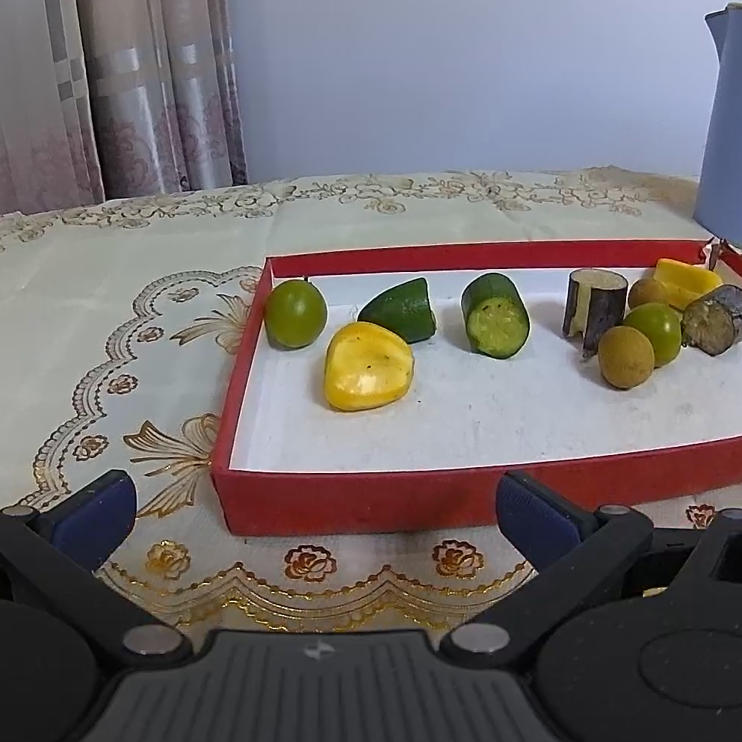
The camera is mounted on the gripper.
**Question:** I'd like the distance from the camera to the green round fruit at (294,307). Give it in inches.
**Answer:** 11.5 in

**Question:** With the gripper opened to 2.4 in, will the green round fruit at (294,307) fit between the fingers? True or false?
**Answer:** True

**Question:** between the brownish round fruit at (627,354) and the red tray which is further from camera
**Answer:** The brownish round fruit

